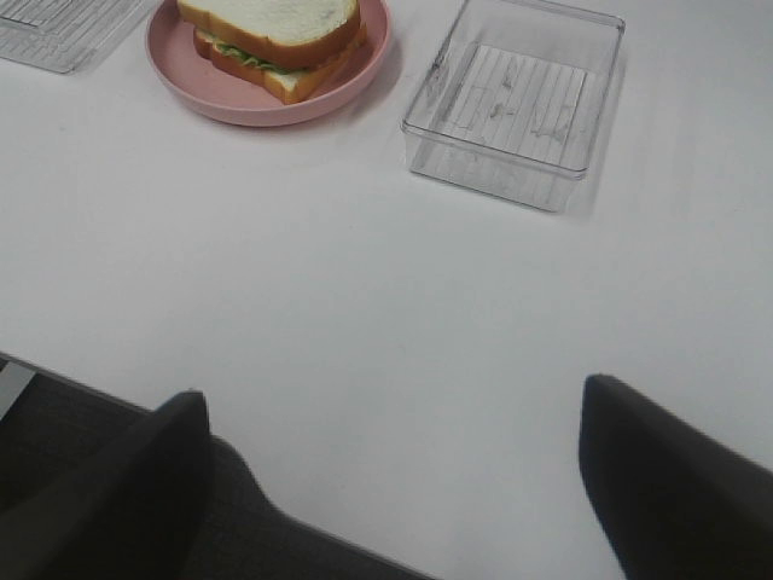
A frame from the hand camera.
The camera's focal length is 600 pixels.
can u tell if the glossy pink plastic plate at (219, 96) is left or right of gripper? left
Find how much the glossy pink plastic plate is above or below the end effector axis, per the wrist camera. up by 2.7 centimeters
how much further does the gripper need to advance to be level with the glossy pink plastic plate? 41.5 centimeters
